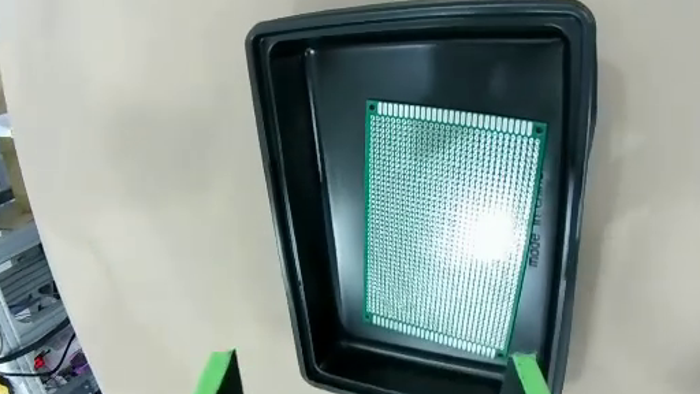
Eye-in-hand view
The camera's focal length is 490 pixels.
Prompt: Depth estimate for the pale green BCB, please. I need it in inches. Just the number.
Response: 8.7

Prompt: Is the pale green BCB's width under 1 in? Yes or no?
Response: No

